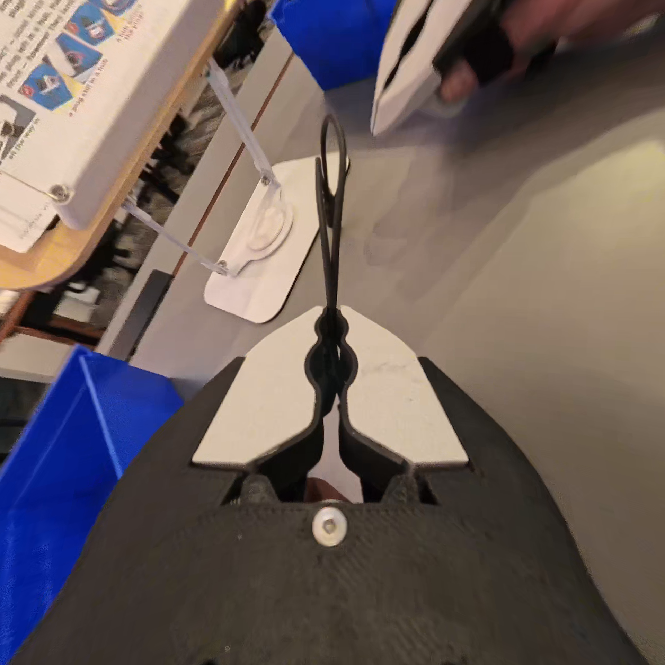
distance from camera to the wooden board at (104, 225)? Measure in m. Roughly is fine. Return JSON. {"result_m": 0.21}
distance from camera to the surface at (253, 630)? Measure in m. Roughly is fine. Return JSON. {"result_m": 0.04}
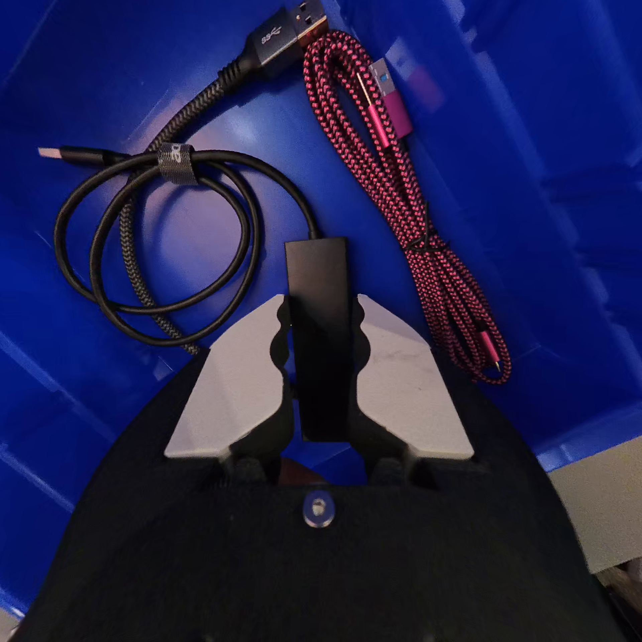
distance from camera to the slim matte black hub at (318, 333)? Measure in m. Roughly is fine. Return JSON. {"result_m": 0.14}
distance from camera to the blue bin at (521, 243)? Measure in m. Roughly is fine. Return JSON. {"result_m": 0.10}
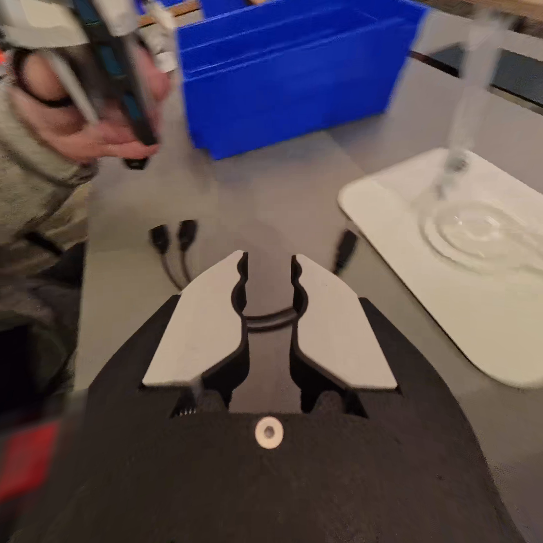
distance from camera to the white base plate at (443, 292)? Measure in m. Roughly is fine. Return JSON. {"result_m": 0.19}
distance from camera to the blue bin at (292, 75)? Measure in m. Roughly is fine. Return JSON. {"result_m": 0.27}
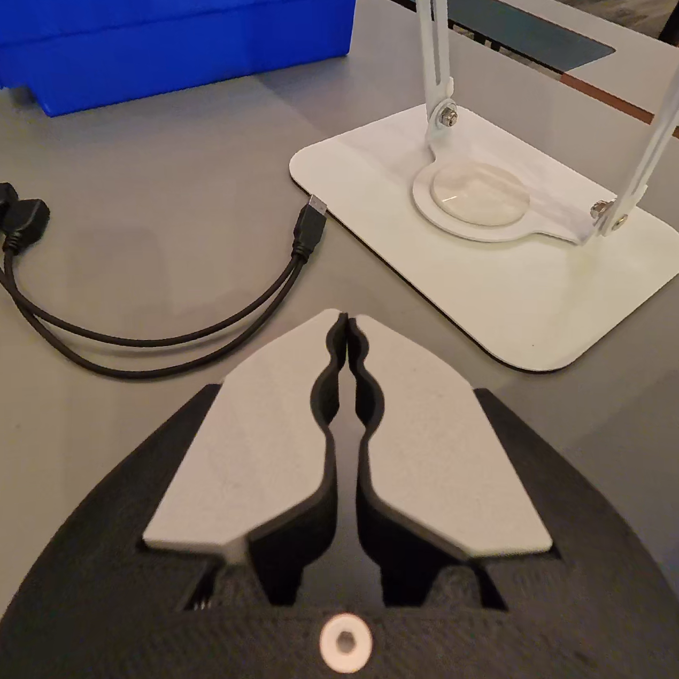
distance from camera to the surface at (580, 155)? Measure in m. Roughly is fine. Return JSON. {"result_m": 0.32}
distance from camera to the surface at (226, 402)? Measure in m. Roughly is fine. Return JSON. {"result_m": 0.09}
